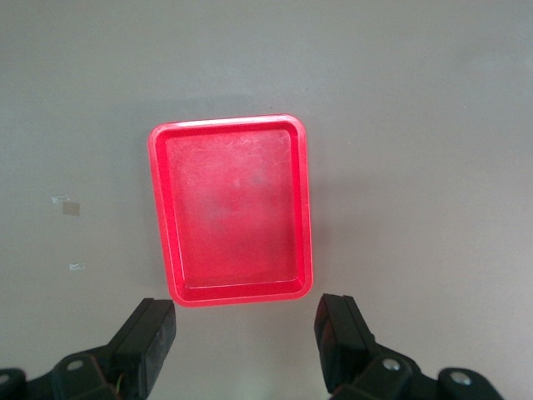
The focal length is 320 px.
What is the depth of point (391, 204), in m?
0.59
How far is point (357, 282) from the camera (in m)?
0.62
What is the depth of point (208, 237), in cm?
59.8
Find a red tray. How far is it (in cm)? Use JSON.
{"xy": [230, 177], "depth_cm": 57.8}
